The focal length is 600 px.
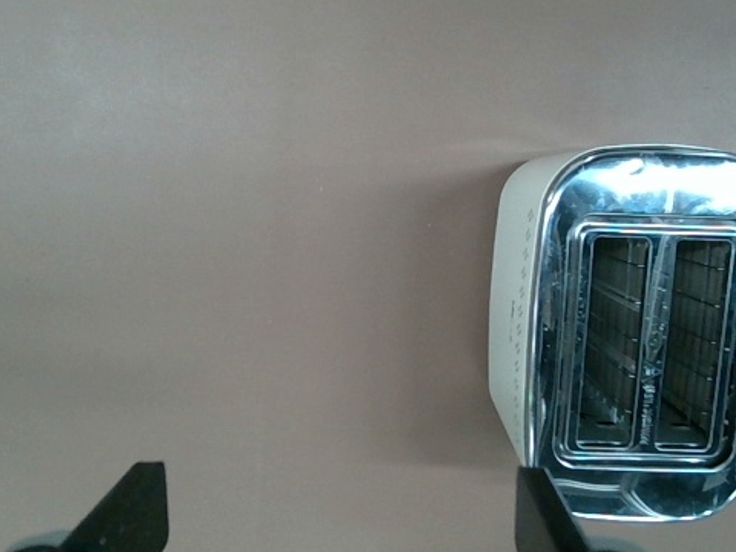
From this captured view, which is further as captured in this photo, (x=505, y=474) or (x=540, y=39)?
(x=505, y=474)

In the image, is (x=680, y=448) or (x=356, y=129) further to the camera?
(x=356, y=129)

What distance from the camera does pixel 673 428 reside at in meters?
0.404

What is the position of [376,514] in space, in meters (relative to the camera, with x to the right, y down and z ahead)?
(0.009, 0.234, 0.585)

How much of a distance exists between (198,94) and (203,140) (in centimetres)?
4.1

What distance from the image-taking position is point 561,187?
360 mm

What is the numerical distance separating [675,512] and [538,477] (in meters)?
0.321

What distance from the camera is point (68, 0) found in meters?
0.526

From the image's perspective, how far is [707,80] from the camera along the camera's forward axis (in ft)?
1.689

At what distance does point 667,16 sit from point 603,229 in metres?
0.276

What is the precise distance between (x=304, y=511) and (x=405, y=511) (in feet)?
0.325

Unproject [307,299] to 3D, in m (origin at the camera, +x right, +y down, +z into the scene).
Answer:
(-0.056, 0.022, 0.556)

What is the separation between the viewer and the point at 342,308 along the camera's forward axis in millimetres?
557

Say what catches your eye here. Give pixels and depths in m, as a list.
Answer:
- toaster (653,330): 0.380 m

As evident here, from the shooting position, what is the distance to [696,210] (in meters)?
0.357

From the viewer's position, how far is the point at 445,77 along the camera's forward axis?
0.523m

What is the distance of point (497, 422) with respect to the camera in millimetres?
568

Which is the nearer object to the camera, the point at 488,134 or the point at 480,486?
the point at 488,134
